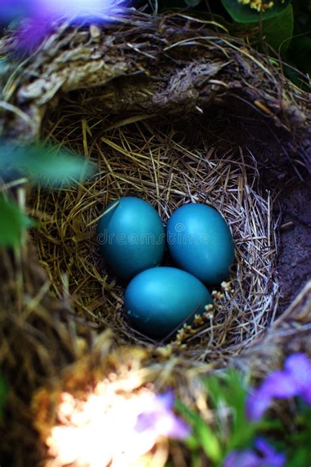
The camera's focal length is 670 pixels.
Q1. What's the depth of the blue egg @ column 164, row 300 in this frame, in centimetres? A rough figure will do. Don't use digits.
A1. twenty-three centimetres

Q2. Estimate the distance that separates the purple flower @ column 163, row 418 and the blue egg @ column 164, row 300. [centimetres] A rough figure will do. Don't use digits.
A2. six centimetres

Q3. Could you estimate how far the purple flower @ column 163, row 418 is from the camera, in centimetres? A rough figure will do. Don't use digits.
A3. seventeen centimetres

